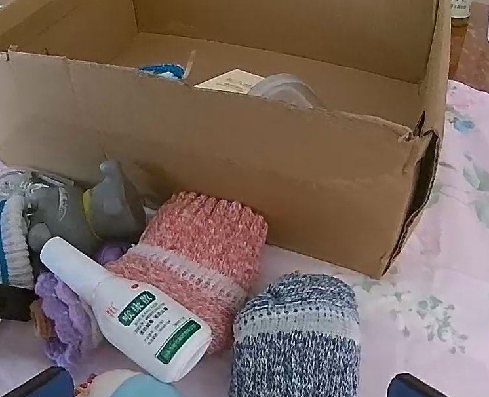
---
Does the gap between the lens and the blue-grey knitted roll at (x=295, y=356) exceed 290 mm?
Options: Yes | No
No
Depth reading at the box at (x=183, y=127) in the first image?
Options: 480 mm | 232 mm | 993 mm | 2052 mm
232 mm
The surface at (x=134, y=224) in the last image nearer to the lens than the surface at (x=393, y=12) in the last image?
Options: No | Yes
Yes
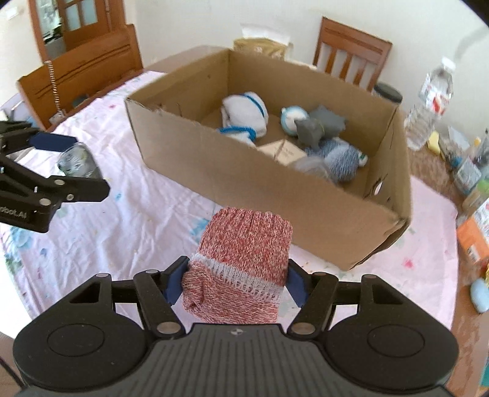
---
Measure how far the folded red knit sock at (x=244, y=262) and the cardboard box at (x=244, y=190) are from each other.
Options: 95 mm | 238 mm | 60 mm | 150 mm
95 mm
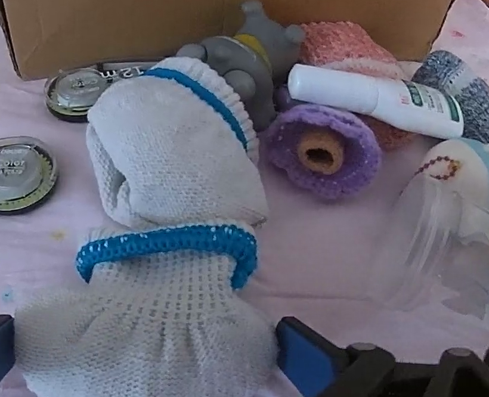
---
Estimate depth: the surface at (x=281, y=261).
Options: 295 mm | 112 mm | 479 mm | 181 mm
181 mm
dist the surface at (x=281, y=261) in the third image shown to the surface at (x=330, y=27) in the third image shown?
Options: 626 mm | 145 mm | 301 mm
145 mm
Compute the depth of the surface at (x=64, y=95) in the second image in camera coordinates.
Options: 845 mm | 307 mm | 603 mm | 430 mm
430 mm
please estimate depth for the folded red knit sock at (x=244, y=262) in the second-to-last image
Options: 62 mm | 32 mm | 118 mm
118 mm
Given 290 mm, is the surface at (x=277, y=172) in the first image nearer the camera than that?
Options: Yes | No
Yes
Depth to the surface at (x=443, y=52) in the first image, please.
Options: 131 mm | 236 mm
236 mm
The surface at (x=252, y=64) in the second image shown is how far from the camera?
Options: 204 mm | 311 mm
311 mm
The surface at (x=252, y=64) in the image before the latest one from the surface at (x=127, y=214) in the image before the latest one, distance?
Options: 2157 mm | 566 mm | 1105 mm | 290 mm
290 mm
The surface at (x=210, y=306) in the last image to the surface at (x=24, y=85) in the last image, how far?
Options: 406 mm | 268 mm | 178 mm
178 mm
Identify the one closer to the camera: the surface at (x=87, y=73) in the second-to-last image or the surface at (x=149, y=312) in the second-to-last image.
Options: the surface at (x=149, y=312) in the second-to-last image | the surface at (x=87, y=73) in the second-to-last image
the surface at (x=149, y=312) in the second-to-last image
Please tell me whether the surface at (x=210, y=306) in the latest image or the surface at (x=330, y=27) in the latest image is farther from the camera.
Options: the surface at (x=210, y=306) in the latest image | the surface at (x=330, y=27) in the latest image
the surface at (x=330, y=27) in the latest image
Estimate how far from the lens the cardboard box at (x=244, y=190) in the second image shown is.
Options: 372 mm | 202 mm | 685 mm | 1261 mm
202 mm
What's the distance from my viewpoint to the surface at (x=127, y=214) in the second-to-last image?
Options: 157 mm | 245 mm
245 mm
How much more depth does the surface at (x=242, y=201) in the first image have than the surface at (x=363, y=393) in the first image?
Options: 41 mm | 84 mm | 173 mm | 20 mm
41 mm
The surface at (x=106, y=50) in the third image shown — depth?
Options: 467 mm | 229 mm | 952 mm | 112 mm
229 mm
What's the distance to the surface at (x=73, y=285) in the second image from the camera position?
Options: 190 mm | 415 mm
190 mm
